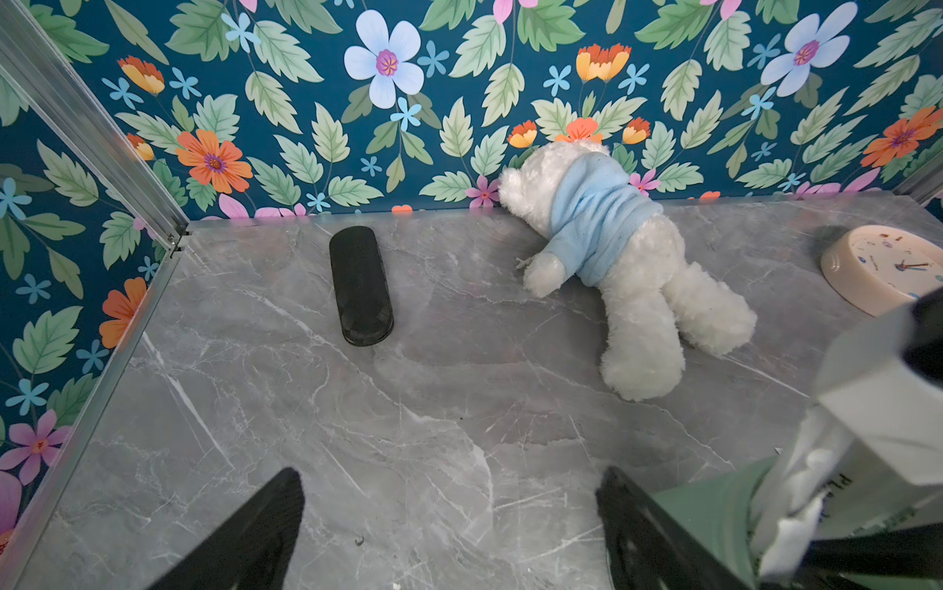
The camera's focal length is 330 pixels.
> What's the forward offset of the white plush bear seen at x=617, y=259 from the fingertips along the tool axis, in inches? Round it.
10
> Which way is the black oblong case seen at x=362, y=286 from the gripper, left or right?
left
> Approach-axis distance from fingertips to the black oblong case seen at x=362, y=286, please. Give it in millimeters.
283
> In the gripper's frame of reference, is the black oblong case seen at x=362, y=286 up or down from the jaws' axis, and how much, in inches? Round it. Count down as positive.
3
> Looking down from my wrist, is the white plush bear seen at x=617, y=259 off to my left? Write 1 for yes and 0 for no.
0
